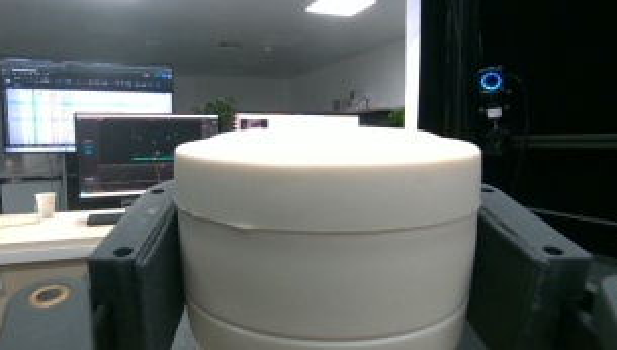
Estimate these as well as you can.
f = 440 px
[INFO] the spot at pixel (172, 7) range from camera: 142.0 inches.
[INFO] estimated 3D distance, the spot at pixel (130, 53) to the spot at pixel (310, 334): 209.9 inches.
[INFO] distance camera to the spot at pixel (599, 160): 40.5 inches.
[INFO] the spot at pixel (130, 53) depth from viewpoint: 189.2 inches.
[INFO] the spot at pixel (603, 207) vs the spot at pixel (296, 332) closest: The spot at pixel (296, 332).
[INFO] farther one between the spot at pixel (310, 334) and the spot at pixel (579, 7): The spot at pixel (579, 7).
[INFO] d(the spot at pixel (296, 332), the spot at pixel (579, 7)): 48.4 inches.
